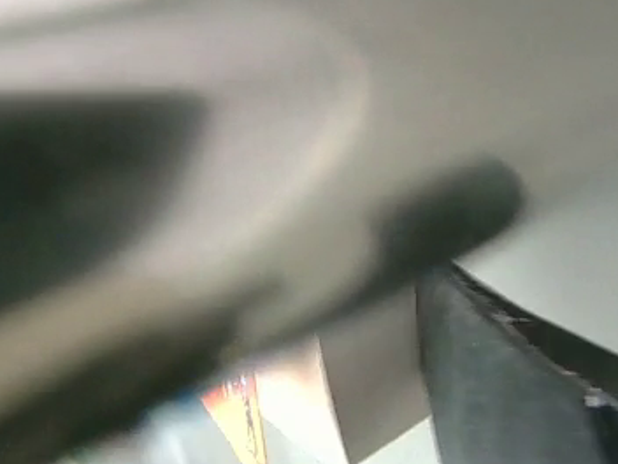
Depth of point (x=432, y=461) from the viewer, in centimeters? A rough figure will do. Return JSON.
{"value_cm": 28}

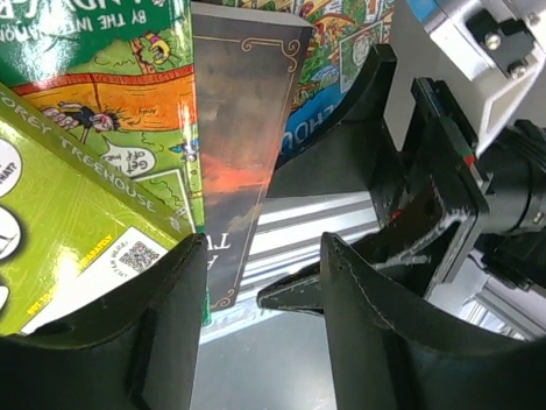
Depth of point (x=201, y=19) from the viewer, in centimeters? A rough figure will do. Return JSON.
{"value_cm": 19}

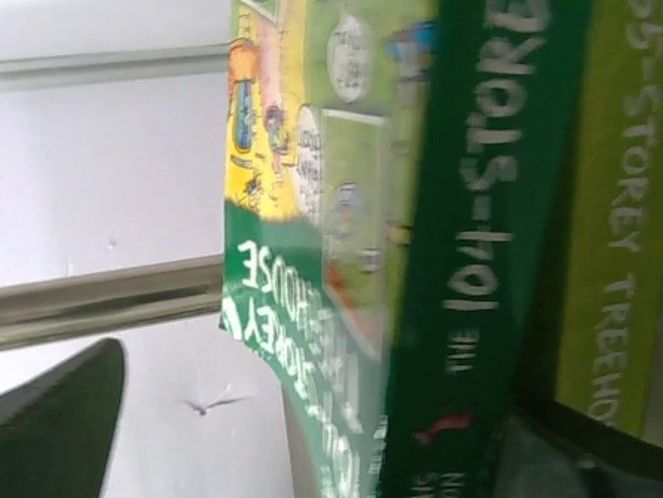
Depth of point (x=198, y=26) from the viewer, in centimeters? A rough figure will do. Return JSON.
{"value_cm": 59}

